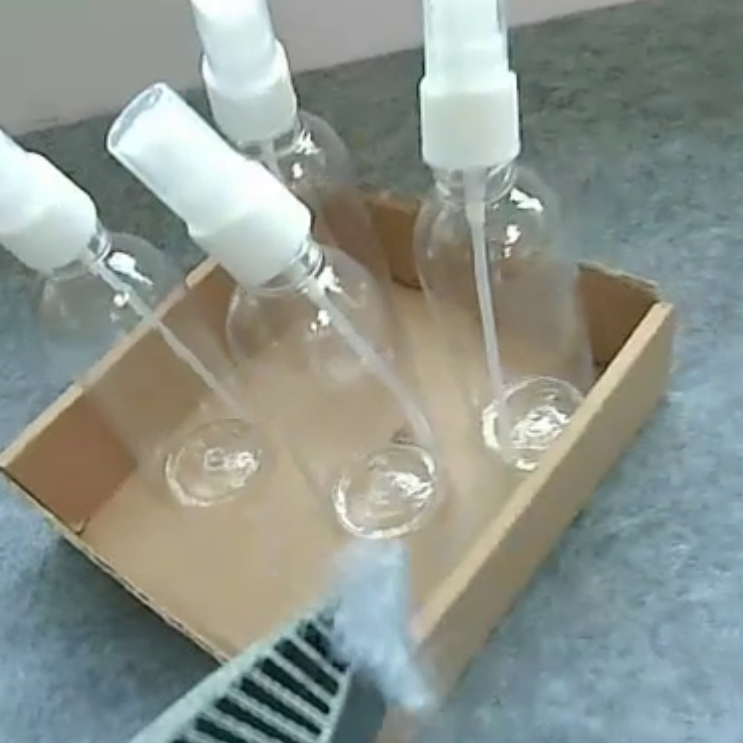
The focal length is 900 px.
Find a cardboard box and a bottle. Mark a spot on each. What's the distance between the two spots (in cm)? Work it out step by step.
Cardboard box: pixel (231, 571), depth ≈ 28.6 cm
Bottle: pixel (493, 261), depth ≈ 22.6 cm
Difference in the image plane ≈ 11.7 cm
Depth difference = 28.6 − 22.6 = 6.0 cm
Straight-line distance = √(difference in the image plane² + depth difference²) = √(11.7² + 6.0²) = 13.1 cm
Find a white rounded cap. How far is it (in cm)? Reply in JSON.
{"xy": [23, 201], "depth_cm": 20.6}
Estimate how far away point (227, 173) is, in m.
0.19
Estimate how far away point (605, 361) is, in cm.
29.5
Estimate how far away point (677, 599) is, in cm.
25.3
